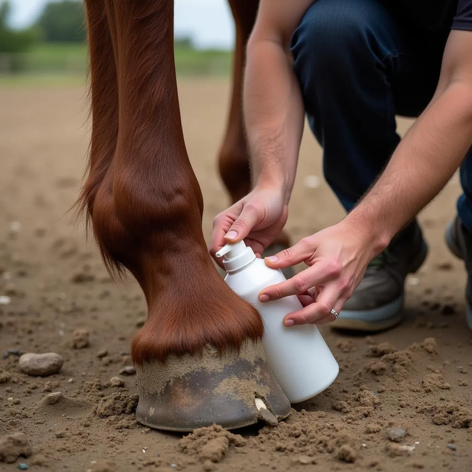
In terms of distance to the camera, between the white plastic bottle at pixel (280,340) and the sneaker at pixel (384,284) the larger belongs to the sneaker.
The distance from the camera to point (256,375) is 99 cm.
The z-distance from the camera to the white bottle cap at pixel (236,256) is 105 cm.
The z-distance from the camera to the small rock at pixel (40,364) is 119 cm.
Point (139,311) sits 148 cm from the camera.
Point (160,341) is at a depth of 98 cm.
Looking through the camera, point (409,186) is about 111 cm away.
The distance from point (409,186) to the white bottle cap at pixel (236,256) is 21 cm.
